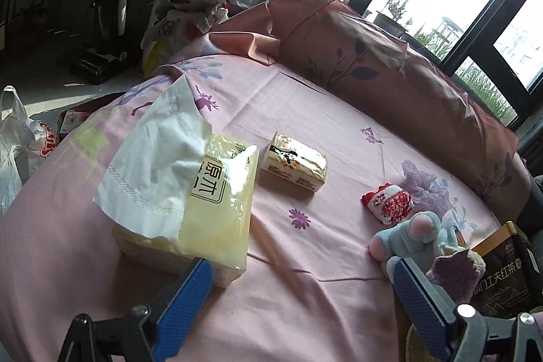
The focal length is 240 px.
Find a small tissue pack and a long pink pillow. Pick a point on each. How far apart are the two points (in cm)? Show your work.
Small tissue pack: at (296, 166), depth ≈ 26.9 cm
Long pink pillow: at (384, 53), depth ≈ 51.0 cm
Offset across the image ≈ 38.1 cm
Depth offset = 51.0 − 26.9 = 24.1 cm
Distance = √(offset across the image² + depth offset²) = √(38.1² + 24.1²) = 45.1 cm
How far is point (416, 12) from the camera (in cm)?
91.9
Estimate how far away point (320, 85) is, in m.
0.538
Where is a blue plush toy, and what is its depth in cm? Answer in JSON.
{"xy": [413, 238], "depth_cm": 22.6}
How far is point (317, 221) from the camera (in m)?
0.266
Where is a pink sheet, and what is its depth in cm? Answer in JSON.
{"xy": [305, 350], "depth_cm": 16.6}
